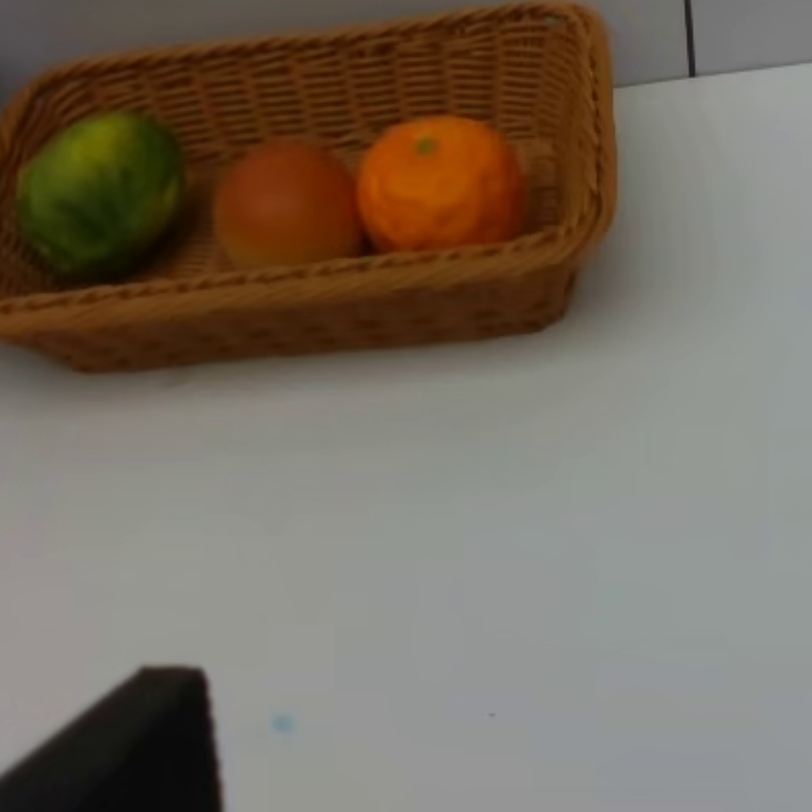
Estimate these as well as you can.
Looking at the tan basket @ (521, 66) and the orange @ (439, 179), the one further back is the tan basket.
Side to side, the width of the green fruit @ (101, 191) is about 3 in.
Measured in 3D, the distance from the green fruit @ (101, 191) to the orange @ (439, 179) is 6 in.
